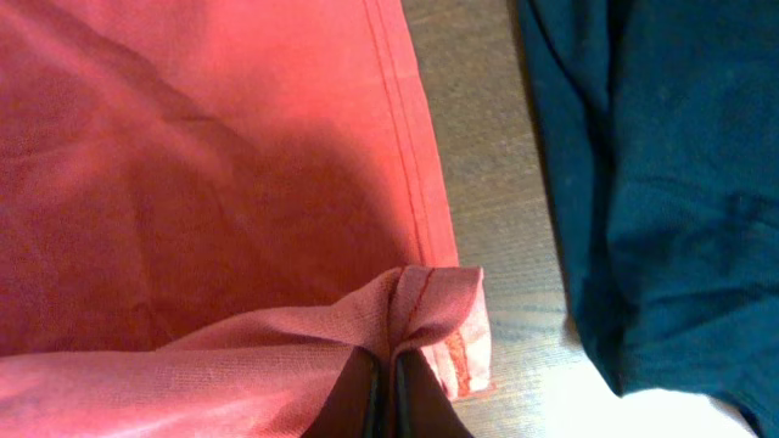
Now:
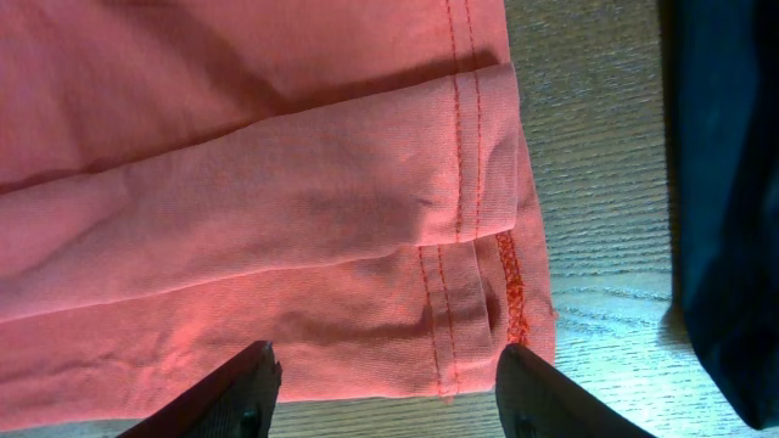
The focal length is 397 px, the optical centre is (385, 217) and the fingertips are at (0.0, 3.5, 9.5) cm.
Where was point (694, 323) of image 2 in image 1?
[580, 326]
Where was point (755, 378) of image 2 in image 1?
[616, 359]
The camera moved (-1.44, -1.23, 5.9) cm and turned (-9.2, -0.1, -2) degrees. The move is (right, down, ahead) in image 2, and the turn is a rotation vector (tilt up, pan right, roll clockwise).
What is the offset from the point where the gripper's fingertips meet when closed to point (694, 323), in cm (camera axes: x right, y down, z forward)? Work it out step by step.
In image 1: (580, 326)
Lens distortion: small
Without the rotation = (580, 326) rotated by (9.2, 0.1, 2) degrees = (572, 266)
Parallax in x = 572 - 694 = -122 px
Pixels from centre = 572 - 385 = 187 px
Depth = (focal length * move right - pixels from centre * move ahead) / parallax = (397 * (-1.44) - 187 * 5.9) / (-122) = (-571.68 - 1103.3) / (-122) = -1674.98 / (-122) = 13.7 cm
Right of the camera = (x - centre x) * depth / focal length = (694 - 385) * 13.7 / 397 = 10.7 cm
Down from the camera = (y - centre y) * depth / focal length = (323 - 217) * 13.7 / 397 = 3.7 cm
From the fingertips = (right, down, depth) - fingertips = (10.7, 3.7, 13.7) - (0.0, 3.5, 9.5) = (10.7, 0.2, 4.2) cm
Between the fingers? no
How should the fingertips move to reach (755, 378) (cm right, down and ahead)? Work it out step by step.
In image 1: (616, 359)
Lens distortion: small
Without the rotation = (616, 359) rotated by (9.2, 0.1, 2) degrees = (603, 298)
Parallax in x = 603 - 755 = -152 px
Pixels from centre = 603 - 385 = 218 px
Depth = (focal length * move right - pixels from centre * move ahead) / parallax = (397 * (-1.44) - 218 * 5.9) / (-152) = (-571.68 - 1286.2) / (-152) = -1857.88 / (-152) = 12.2 cm
Right of the camera = (x - centre x) * depth / focal length = (755 - 385) * 12.2 / 397 = 11.4 cm
Down from the camera = (y - centre y) * depth / focal length = (378 - 217) * 12.2 / 397 = 4.9 cm
From the fingertips = (right, down, depth) - fingertips = (11.4, 4.9, 12.2) - (0.0, 3.5, 9.5) = (11.4, 1.4, 2.7) cm
Between the fingers? no
